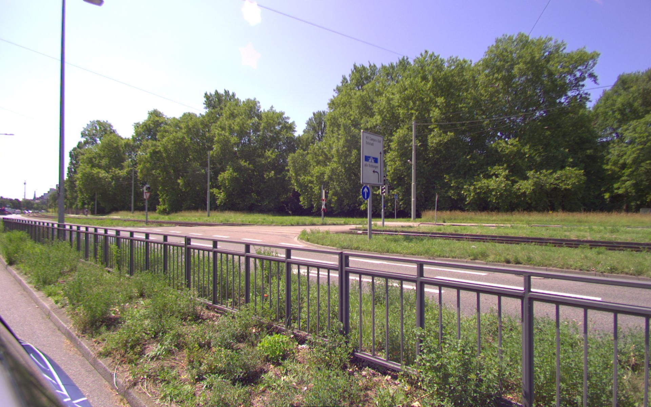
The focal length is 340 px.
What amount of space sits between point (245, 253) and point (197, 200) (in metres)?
58.2

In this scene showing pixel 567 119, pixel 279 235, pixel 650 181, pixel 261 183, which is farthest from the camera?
pixel 261 183

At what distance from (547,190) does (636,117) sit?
101 feet

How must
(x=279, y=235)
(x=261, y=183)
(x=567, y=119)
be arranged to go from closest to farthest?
(x=279, y=235)
(x=567, y=119)
(x=261, y=183)

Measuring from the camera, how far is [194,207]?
66.1m

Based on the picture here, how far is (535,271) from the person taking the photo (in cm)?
889

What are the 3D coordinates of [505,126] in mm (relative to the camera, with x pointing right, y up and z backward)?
(22605, 9007, -41363)

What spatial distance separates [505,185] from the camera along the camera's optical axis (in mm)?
37064

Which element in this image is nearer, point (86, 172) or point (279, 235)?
point (279, 235)

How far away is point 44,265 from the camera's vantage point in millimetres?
7182

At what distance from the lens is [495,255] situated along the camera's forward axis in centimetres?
995

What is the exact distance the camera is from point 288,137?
70916mm

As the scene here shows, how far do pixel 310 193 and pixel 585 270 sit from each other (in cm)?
4688

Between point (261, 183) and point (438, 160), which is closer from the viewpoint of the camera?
point (438, 160)

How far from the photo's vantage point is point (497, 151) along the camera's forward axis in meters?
42.1

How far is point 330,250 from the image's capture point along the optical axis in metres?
13.6

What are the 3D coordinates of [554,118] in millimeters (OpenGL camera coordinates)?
(28997, 10064, -41930)

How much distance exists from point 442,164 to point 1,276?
4214 cm

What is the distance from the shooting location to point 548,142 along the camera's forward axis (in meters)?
40.0

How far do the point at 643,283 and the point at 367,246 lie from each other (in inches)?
301

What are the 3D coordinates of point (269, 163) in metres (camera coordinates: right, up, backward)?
(-9.60, 7.18, -63.93)

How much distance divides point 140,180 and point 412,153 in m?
55.0

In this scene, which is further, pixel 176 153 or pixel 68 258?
pixel 176 153
